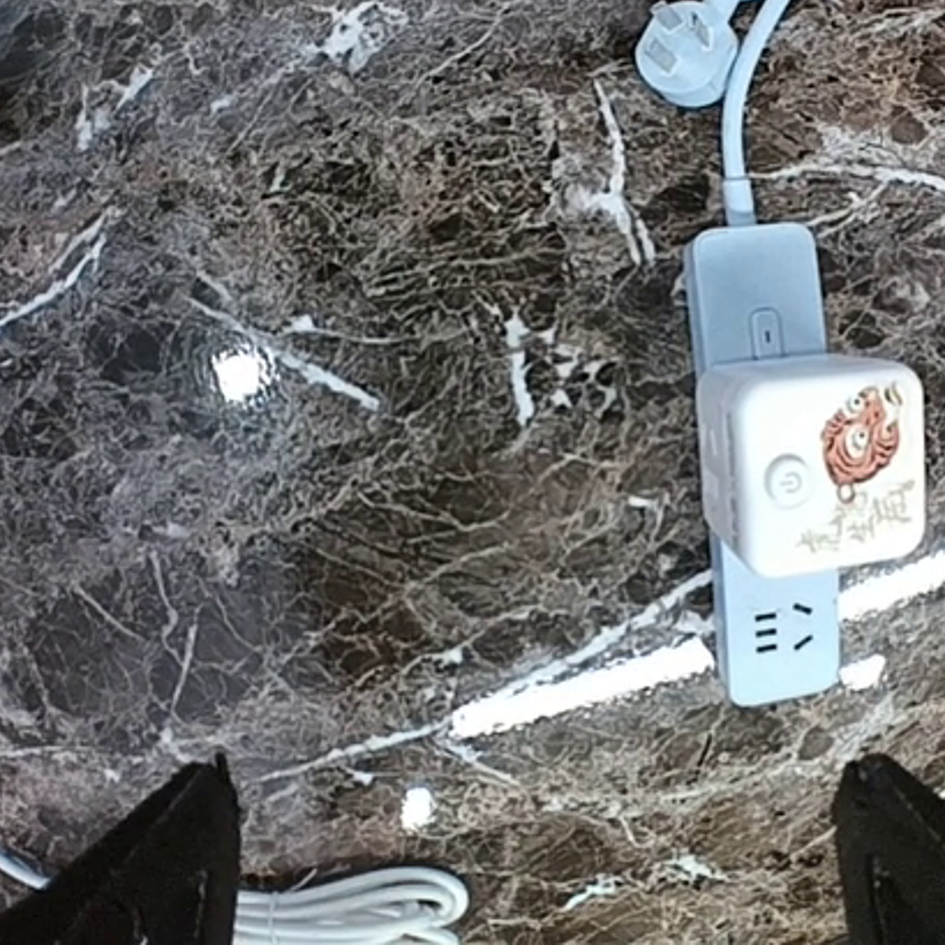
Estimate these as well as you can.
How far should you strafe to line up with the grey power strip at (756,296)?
Right 7.3 cm.

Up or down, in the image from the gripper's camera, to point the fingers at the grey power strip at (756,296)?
Up.

